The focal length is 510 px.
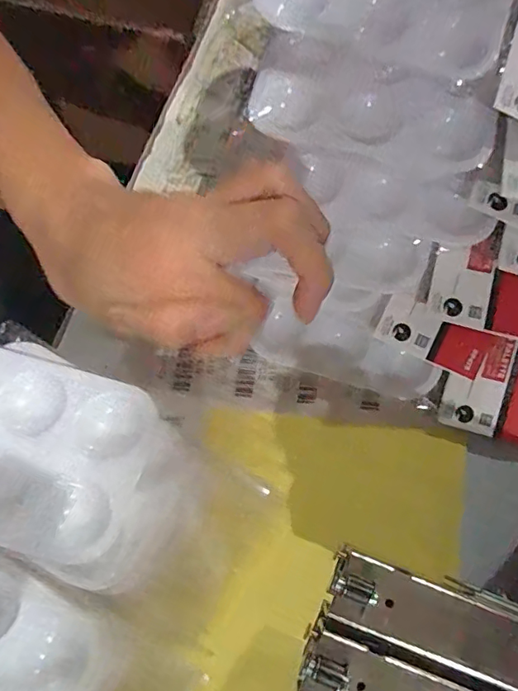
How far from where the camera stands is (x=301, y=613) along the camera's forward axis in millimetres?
277

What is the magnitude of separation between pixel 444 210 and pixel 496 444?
0.454 ft

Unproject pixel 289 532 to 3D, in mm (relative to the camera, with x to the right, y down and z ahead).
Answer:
(20, 113, 295)

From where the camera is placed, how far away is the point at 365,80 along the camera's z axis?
26.8 cm

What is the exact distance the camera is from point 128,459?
251 mm

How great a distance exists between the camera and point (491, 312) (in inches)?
10.88

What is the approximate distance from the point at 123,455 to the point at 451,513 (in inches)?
7.48

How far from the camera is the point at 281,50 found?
11.30 inches

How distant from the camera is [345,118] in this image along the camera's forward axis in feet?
0.92

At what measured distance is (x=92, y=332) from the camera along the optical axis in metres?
0.35

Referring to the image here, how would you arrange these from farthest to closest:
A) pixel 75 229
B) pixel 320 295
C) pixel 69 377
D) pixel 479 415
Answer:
pixel 479 415
pixel 69 377
pixel 75 229
pixel 320 295

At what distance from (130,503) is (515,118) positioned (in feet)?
0.86

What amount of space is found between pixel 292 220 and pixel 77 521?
0.16 m

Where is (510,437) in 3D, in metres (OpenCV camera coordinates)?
(0.152, 0.057, 0.285)

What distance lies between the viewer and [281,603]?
0.924 feet

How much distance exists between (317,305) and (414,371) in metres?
0.11

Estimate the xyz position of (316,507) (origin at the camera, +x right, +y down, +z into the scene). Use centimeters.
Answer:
(3.7, 10.0, 30.0)

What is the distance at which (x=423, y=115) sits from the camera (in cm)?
26.9

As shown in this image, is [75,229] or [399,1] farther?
[399,1]

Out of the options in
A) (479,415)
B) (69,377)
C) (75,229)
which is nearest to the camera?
(75,229)

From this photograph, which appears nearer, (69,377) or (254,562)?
(69,377)

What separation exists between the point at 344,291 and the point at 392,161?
2.88 inches

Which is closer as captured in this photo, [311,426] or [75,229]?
[75,229]
